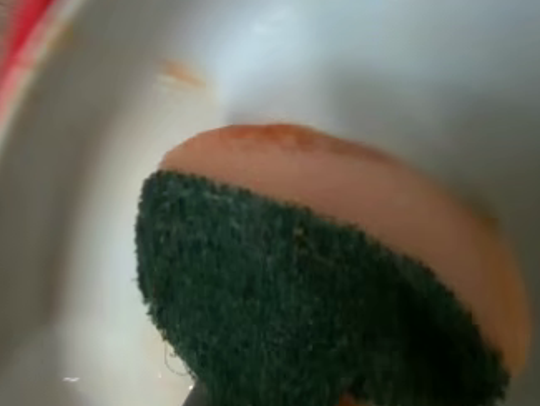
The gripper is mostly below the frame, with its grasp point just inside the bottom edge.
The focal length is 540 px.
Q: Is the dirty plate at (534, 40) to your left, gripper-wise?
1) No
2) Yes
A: 1
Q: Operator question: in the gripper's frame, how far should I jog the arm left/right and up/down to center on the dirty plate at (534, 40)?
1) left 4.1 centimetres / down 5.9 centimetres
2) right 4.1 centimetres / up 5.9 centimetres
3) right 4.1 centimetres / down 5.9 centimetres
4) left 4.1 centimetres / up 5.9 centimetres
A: 2
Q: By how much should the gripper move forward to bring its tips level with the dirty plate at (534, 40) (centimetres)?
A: 1.0 centimetres
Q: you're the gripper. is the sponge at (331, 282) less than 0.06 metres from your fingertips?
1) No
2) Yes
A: 2
